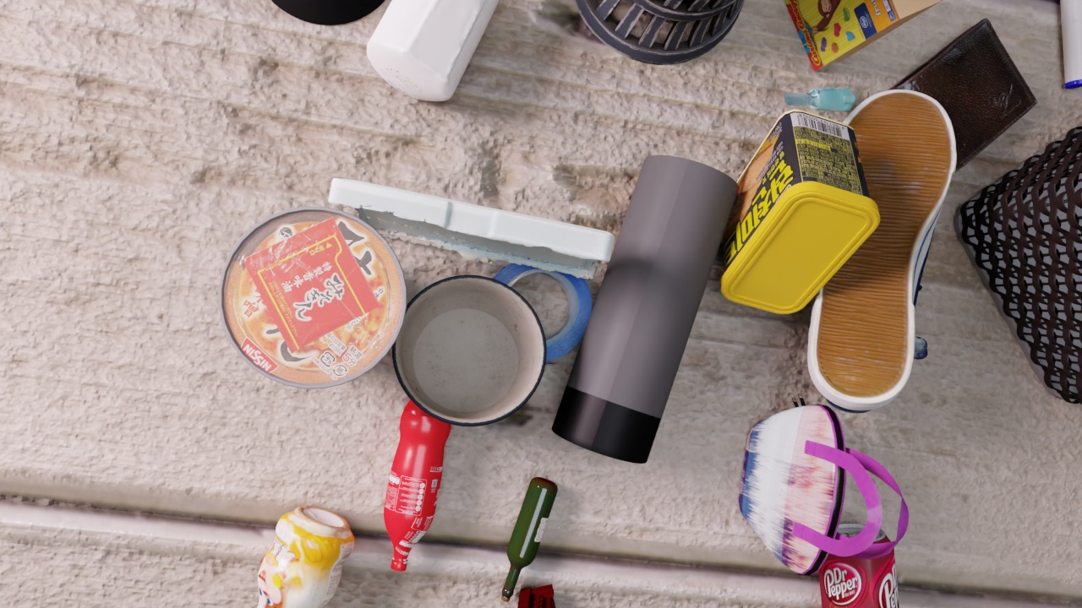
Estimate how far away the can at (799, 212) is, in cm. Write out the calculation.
Edges: (794, 109), (794, 313)
True span ≈ 16.3 cm
Span in the image = 313 - 109 = 204 px
Focal length ≈ 780 px
Depth = focal length * true span / span in the image = 780 * 16.3 / 204 = 62.3 cm
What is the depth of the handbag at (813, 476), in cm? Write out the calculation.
Edges: (813, 404), (813, 573)
True span ≈ 13.5 cm
Span in the image = 573 - 404 = 169 px
Depth = focal length * true span / span in the image = 780 * 13.5 / 169 = 62.3 cm
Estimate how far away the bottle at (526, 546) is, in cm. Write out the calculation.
Edges: (546, 478), (505, 601)
True span ≈ 11.0 cm
Span in the image = sqrt((546 - 505)^2 + (601 - 478)^2) = 130 px
Depth = focal length * true span / span in the image = 780 * 11.0 / 130 = 66.0 cm
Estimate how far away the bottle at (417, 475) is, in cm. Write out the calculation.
Edges: (427, 414), (397, 571)
True span ≈ 13.1 cm
Span in the image = sqrt((427 - 397)^2 + (571 - 414)^2) = 160 px
Depth = focal length * true span / span in the image = 780 * 13.1 / 160 = 63.9 cm
